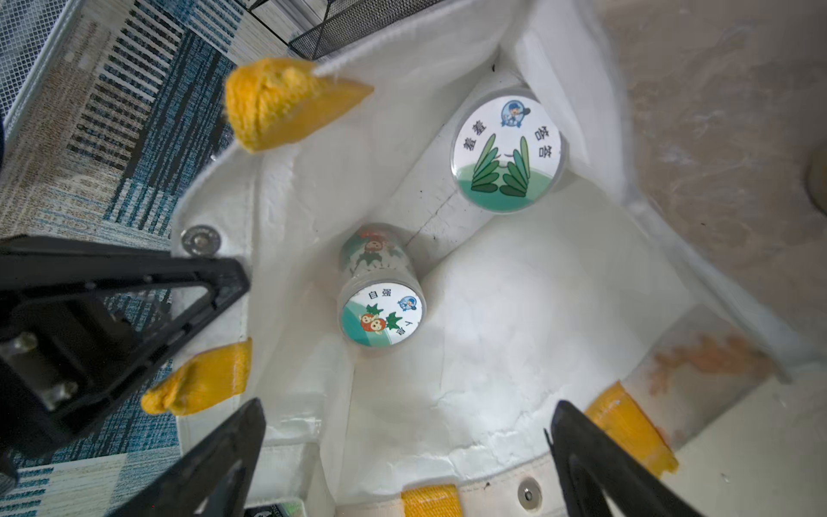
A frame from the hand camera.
[request] In which direction, rightward or leftward from the camera, would a sideways sweep of the green leaf lid jar at <507, 151> bring it into contact with the orange fruit lid jar at <382, 313>?
[reply] Leftward.
[request] If detections are sorted by top-left-origin y in ascending order, which comes first, the orange fruit lid jar at <382, 313> or the green leaf lid jar at <507, 151>?
[reply] The green leaf lid jar.
[request] If a spotlight sweeping sideways lit the orange fruit lid jar at <382, 313> first and then the green leaf lid jar at <507, 151>, which way was it moving, right or left?
[reply] Right.
